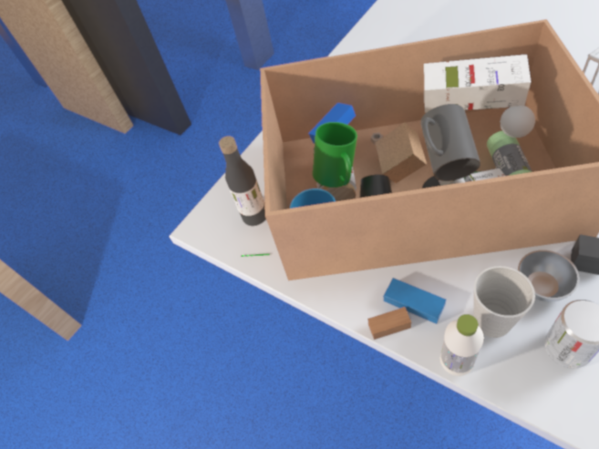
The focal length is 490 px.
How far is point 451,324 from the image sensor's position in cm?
75.4

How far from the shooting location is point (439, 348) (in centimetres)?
85.2

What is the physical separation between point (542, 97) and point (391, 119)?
12.99 inches

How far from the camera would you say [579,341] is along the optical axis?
719mm

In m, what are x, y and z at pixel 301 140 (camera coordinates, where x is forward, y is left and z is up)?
(1.200, -0.005, 0.208)

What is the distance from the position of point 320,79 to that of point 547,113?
0.492 meters

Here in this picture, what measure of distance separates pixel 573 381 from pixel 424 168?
1.677ft

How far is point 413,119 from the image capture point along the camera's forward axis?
1175 mm

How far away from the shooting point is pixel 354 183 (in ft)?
3.352

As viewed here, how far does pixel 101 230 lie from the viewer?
223.0 cm

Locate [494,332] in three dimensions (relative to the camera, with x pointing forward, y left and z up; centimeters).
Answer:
(82.4, -33.1, -18.4)

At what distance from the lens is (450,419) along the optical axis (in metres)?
1.541

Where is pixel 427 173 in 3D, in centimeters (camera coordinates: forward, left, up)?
(107.9, -28.5, 11.4)

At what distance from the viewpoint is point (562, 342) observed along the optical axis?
75.6 cm

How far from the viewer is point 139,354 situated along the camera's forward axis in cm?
183.9

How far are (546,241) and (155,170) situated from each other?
1918 millimetres

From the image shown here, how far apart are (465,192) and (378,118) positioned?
1.431 ft
